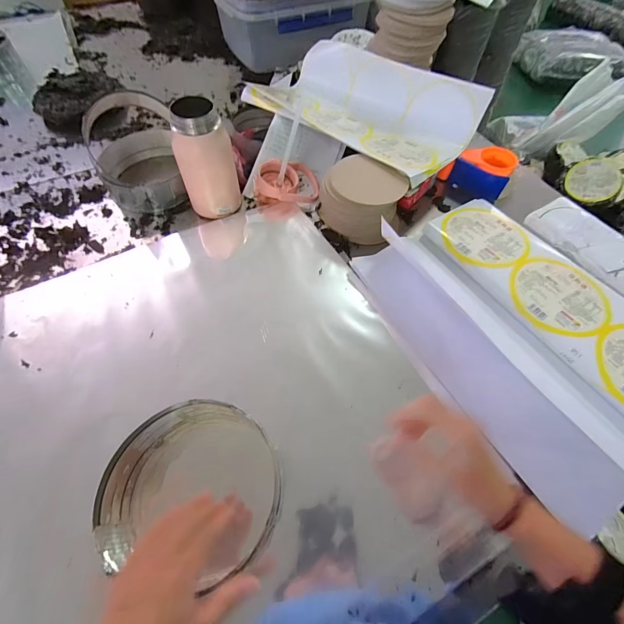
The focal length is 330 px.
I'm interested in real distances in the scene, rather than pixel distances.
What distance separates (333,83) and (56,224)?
70.3 cm

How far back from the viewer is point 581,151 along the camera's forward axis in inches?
47.98

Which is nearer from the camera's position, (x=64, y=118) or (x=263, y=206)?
(x=263, y=206)

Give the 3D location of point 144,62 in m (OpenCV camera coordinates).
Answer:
(-0.511, -0.759, 0.998)

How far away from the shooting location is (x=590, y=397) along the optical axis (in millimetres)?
471

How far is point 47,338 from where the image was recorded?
0.509m

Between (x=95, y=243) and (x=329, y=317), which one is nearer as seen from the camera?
(x=329, y=317)

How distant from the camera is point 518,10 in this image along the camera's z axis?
1063 millimetres

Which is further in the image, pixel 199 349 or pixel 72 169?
pixel 72 169

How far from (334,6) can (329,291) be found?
893 millimetres

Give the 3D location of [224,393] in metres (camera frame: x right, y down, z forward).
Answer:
(-0.124, 0.116, 0.467)

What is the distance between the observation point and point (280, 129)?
2.271 feet

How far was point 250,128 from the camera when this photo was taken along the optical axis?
0.798 meters

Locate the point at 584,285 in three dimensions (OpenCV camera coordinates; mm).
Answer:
(462, -45, 556)

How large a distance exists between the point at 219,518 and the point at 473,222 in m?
0.629

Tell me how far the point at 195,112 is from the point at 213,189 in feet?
0.427

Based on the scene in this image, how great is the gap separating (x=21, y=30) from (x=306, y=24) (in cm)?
93.1

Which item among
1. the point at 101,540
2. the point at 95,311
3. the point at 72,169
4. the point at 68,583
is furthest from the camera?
the point at 72,169

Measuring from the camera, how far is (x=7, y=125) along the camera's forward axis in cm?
81.8

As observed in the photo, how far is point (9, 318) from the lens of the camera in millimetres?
528

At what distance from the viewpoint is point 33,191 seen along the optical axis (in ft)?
2.293

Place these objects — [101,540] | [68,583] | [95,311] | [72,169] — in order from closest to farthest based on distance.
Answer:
[101,540] → [68,583] → [95,311] → [72,169]

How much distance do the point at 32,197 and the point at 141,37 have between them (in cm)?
78.0
